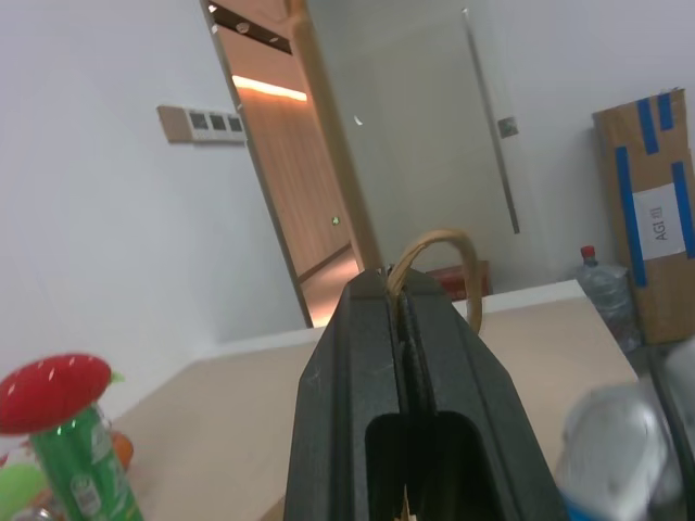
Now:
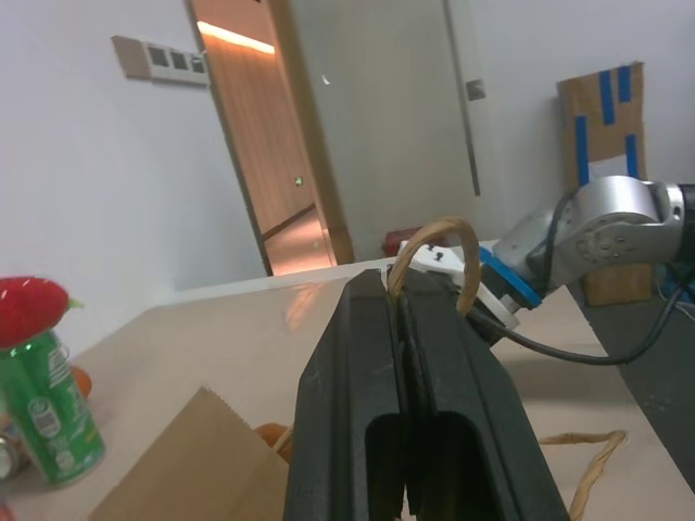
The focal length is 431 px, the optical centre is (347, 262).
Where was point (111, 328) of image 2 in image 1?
[154, 384]
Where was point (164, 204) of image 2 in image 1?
[204, 259]
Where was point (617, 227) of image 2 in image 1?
moved
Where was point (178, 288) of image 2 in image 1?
[218, 341]
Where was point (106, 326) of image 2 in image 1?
[150, 382]
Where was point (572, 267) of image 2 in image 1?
moved
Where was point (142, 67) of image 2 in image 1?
[185, 132]
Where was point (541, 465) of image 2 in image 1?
on the gripper
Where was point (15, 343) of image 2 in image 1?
[61, 421]
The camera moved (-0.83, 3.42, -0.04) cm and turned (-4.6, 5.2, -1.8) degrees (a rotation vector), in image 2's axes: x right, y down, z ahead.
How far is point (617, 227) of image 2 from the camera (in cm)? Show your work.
Same point in image 1: it moved, so can't triangulate
Depth ≈ 28.9 cm
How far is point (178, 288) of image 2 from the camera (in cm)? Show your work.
Same point in image 1: (218, 341)
Lens distortion: small
Corrected for the turn = (218, 341) rotated by (4.6, -5.2, 1.8) degrees = (174, 303)
Shift in y = 303 - 288 = 15 px
Pixels from centre = 303 - 262 = 41 px
Depth = (focal length · move down - pixels from centre · move ahead) / shift = (431 · 3.42 - 41 · (-0.04)) / 15 = (1474.02 - (-1.64)) / 15 = 1475.66 / 15 = 98.4 cm
